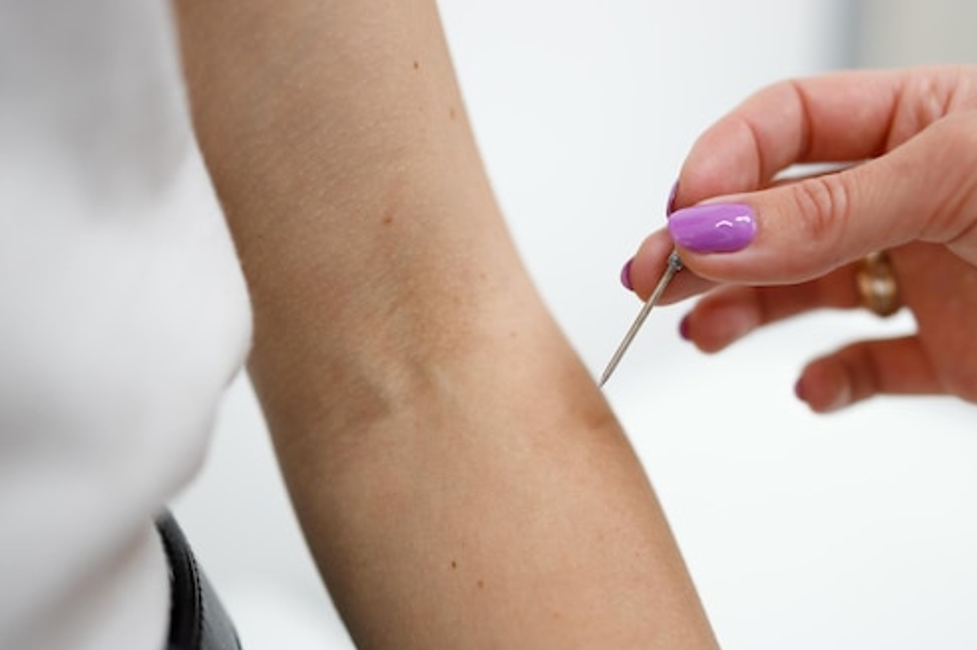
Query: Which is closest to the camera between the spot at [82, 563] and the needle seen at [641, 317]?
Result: the spot at [82, 563]
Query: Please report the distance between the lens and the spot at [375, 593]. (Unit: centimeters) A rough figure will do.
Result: approximately 32 centimeters
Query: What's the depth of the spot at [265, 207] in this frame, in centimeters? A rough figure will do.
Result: approximately 33 centimeters
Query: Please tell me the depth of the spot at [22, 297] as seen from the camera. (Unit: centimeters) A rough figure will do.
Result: approximately 23 centimeters
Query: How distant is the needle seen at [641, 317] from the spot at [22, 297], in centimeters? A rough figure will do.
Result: approximately 14 centimeters
